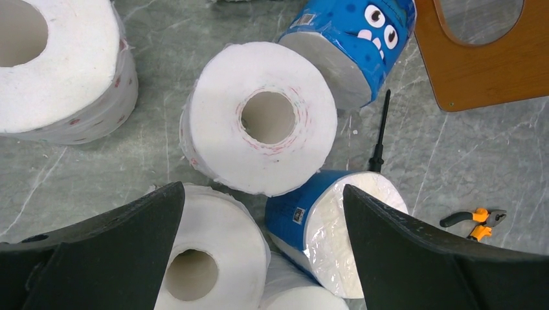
- Would a 2.4 inches forward shift leave the gripper's fingertips beyond the bare white roll near <257, 126>?
- no
- Keeping the blue roll near <349, 35> fixed, does the gripper need to slide rightward to come in line with it?
- yes
- The bare white roll near <257, 126>: which way does the blue roll near <349, 35> have to move to get there, right or left?
- left
